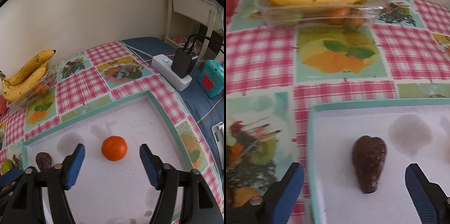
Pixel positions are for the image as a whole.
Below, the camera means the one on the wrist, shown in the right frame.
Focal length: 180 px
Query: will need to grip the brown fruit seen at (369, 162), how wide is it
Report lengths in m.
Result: Roughly 0.030 metres.
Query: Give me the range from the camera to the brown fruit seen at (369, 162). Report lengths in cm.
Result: Roughly 15.8 centimetres from the viewpoint.
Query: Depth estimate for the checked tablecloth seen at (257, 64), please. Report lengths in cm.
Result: Its depth is about 19.9 centimetres.
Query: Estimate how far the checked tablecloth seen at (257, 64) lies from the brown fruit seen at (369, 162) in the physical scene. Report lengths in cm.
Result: My estimate is 18.0 centimetres.
